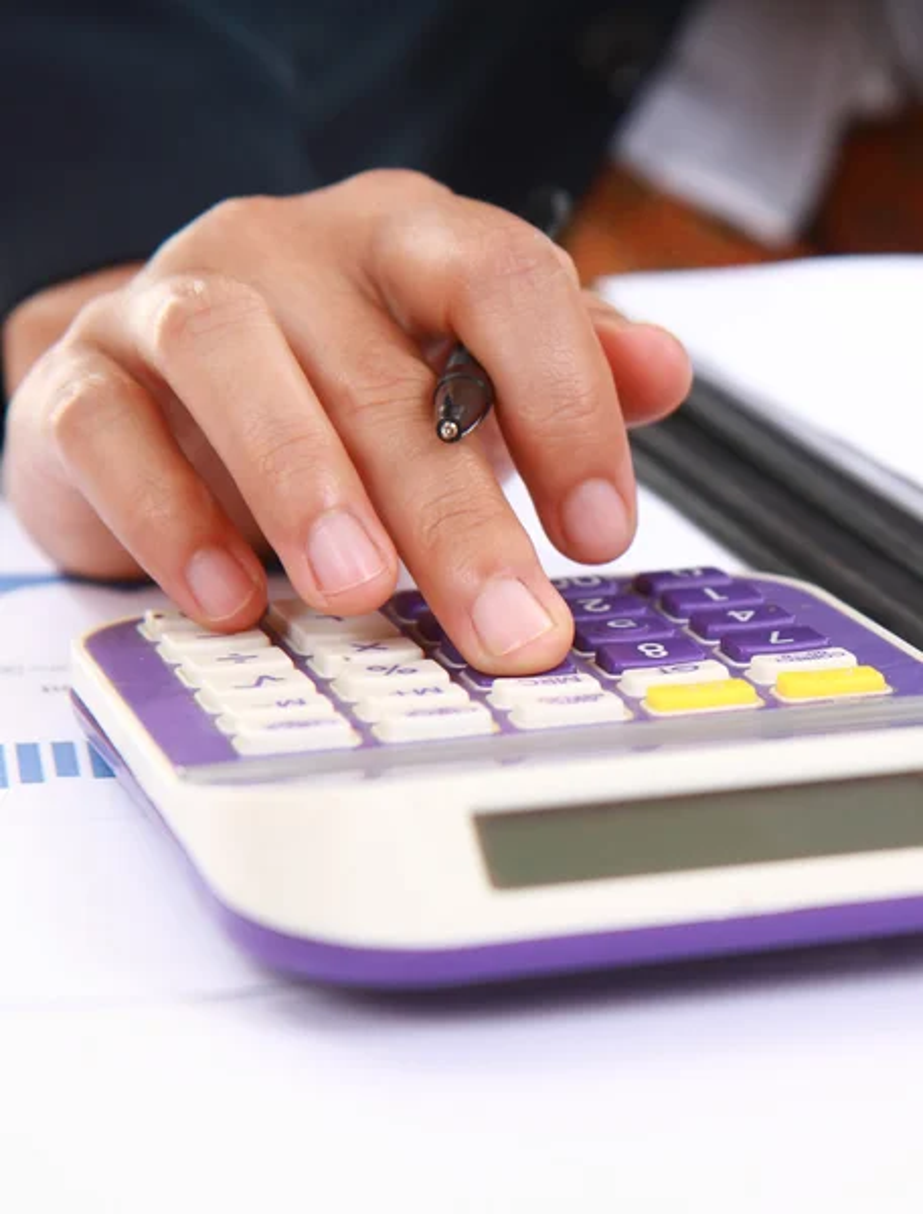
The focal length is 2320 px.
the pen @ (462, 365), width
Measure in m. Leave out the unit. 0.009
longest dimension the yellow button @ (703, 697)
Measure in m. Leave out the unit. 0.017
